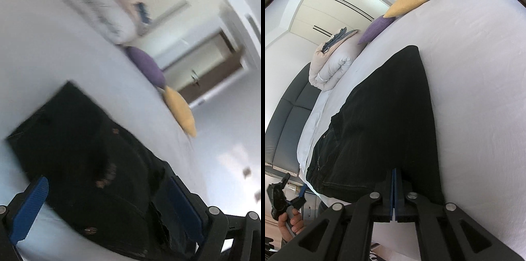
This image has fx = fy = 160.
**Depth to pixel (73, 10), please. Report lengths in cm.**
about 73.0 cm

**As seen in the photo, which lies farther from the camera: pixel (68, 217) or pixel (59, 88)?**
pixel (59, 88)

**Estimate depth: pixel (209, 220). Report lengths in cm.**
about 6.8 cm

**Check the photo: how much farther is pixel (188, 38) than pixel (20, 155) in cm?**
about 219.0 cm

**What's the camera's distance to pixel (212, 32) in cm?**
about 223.6 cm

